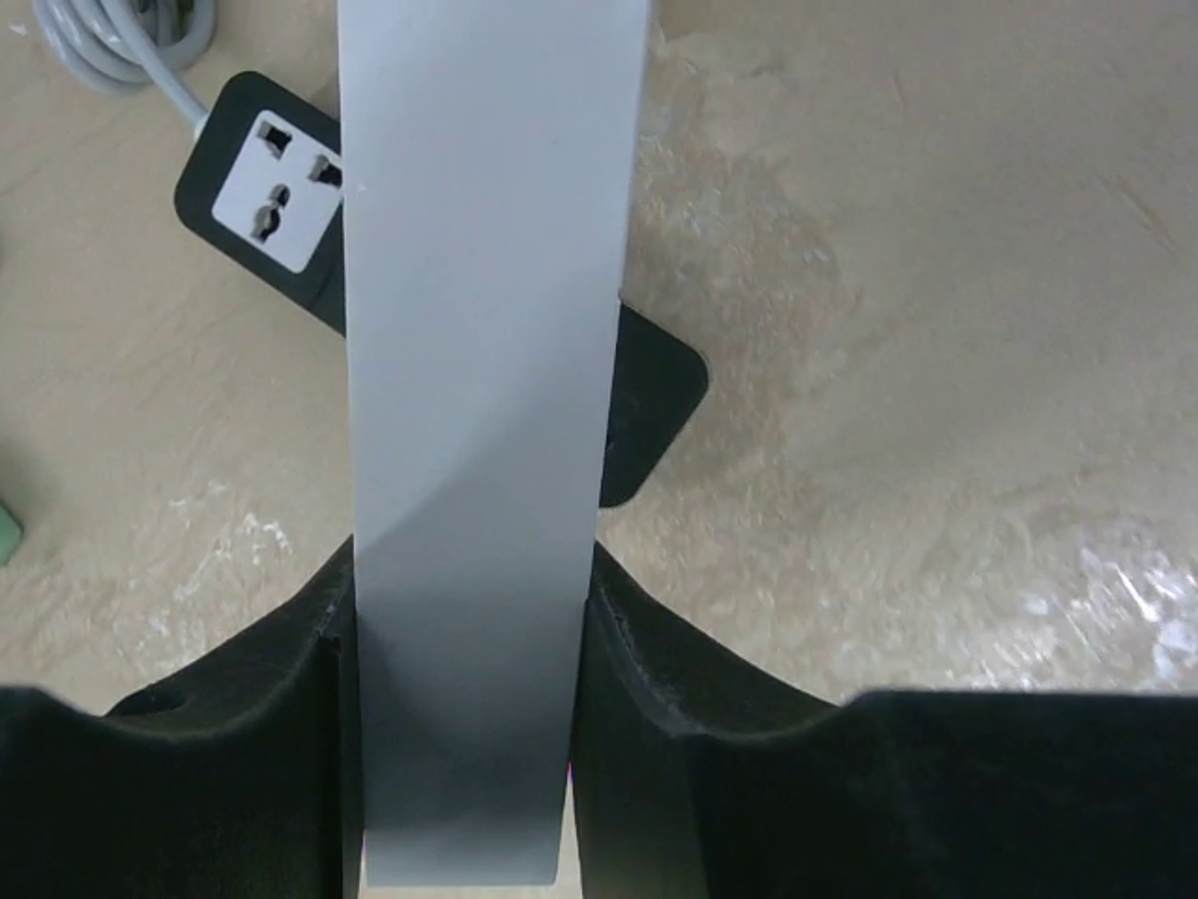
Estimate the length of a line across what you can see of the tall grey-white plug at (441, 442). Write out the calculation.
Actual size ~ 2.9 cm
Opposite edges: (350, 442), (603, 442)
Size in the image = 603 - 350 = 253 px
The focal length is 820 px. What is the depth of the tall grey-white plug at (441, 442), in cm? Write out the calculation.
Depth = focal length * actual size / size in the image = 820 * 2.9 / 253 = 9.4 cm
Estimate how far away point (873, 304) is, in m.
0.22
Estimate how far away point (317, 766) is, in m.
0.09
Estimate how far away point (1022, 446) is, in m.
0.21
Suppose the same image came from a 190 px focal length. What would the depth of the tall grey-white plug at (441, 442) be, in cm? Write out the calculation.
Depth = focal length * actual size / size in the image = 190 * 2.9 / 253 = 2.2 cm
